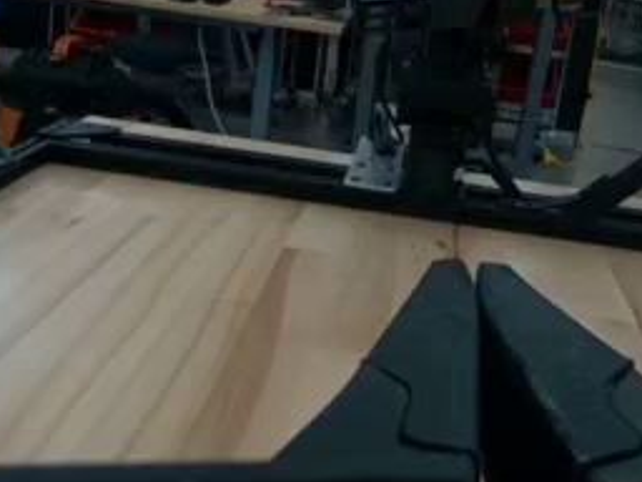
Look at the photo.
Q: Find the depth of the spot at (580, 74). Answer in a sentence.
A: Relative to the camera, the spot at (580, 74) sits at a depth of 358.5 cm.
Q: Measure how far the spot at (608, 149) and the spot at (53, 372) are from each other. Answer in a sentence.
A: The spot at (608, 149) and the spot at (53, 372) sit about 346.0 cm from each other.
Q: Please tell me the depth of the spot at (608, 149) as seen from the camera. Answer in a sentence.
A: The spot at (608, 149) lies at roughly 356.8 cm from the camera.
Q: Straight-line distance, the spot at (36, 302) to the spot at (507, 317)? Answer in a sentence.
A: The spot at (36, 302) and the spot at (507, 317) sit about 49.1 cm from each other.
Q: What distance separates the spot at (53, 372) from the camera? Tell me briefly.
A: The camera depth at the spot at (53, 372) is 46.6 cm.
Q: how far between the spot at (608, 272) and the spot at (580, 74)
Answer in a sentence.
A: The real-world distance between the spot at (608, 272) and the spot at (580, 74) is approximately 315.5 cm.
